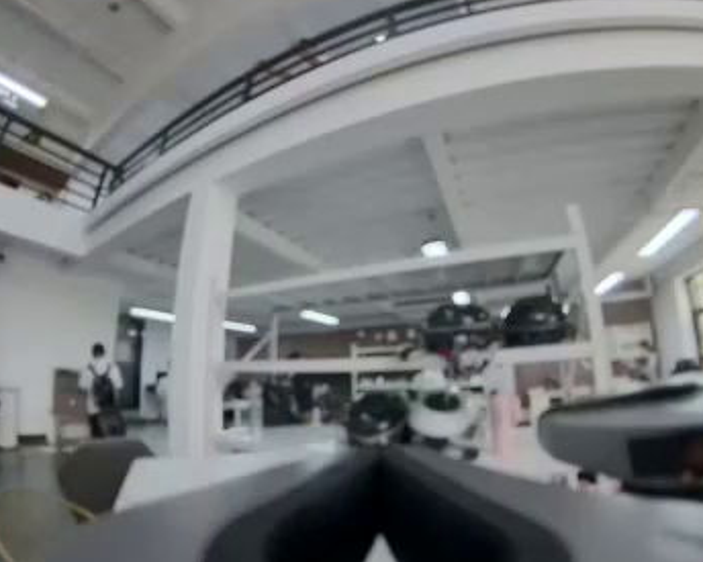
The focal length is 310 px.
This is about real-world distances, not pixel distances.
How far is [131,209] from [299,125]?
184.7cm

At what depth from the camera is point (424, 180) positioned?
93.93 inches

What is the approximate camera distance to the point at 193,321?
165.8 centimetres

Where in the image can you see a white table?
[199, 479]

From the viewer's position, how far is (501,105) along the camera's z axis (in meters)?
1.322

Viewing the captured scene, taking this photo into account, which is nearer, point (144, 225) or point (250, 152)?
point (250, 152)

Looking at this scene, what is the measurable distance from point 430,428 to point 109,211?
3305mm

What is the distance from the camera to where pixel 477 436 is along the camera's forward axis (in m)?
1.186

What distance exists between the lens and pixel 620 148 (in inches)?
69.70

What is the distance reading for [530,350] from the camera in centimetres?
97.4

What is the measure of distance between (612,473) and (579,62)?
1.765m

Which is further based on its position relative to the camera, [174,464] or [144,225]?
[144,225]

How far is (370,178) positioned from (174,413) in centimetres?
212.6

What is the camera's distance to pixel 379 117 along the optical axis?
1.456 metres

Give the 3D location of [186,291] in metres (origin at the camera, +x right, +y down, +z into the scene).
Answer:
(-0.989, 0.054, 1.745)

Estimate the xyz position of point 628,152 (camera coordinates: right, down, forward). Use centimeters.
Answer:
(213.0, -104.4, 178.2)

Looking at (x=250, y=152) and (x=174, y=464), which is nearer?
(x=174, y=464)

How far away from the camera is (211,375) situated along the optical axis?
1655 mm
